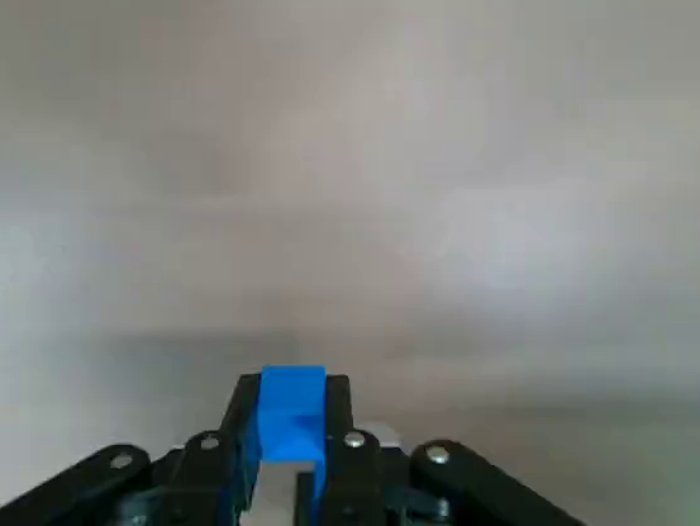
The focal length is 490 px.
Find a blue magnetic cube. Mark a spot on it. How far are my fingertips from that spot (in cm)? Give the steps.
Where the fingertips would meet: at (297, 395), depth ≈ 15.6 cm
Blue magnetic cube: at (290, 417), depth ≈ 13.1 cm
Forward = object depth - fingertip depth = 13.1 - 15.6 = -2.5 cm
Right of the fingertips ≈ -0.1 cm
Down from the fingertips ≈ -0.3 cm
Straight-line distance = √(forward² + right² + down²) = √((-2.5)² + (-0.1)² + (-0.3)²) = 2.5 cm
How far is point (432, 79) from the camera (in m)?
0.195
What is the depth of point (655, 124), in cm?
20.5
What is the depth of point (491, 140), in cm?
20.6
